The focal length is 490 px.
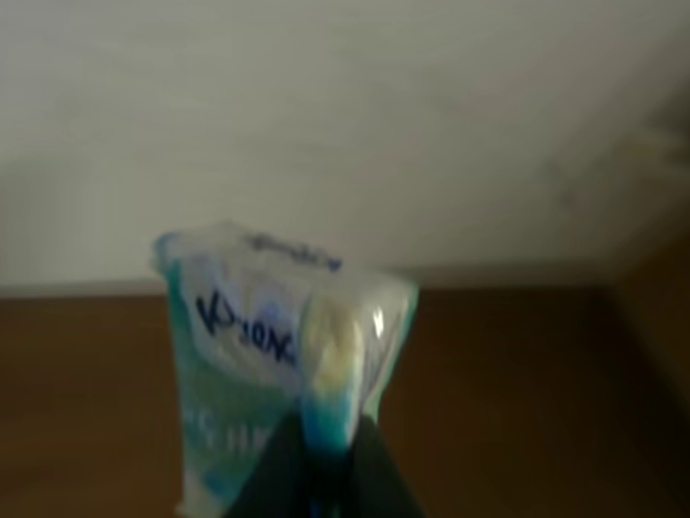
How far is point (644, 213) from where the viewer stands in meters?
0.478

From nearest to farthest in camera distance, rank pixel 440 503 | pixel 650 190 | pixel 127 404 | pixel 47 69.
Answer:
pixel 47 69, pixel 127 404, pixel 440 503, pixel 650 190

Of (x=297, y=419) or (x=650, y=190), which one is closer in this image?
(x=297, y=419)

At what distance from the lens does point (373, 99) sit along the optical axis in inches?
10.19

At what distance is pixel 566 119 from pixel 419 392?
0.738 ft

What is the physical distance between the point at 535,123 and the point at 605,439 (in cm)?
30.6

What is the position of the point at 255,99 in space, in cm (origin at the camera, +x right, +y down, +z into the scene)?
(-4.4, -7.8, 23.6)

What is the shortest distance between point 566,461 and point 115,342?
14.54 inches

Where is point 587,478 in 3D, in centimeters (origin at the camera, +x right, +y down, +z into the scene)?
(20.3, 18.4, 41.3)

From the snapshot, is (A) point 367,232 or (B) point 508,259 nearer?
(A) point 367,232

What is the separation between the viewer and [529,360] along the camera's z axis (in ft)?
1.535

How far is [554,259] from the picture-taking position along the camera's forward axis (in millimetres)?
506

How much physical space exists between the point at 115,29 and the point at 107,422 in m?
0.210

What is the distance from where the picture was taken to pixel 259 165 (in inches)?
10.82

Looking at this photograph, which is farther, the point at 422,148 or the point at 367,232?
the point at 367,232

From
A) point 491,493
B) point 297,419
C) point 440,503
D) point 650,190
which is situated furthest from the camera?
point 650,190

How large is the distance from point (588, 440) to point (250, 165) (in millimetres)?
384

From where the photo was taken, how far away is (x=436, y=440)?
0.369 meters

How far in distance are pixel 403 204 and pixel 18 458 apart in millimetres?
276

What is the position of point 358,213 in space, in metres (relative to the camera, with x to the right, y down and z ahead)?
(0.009, -0.032, 0.343)

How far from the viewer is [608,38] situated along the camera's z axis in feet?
0.891

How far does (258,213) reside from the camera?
311 mm

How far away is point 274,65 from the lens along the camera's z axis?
8.79 inches
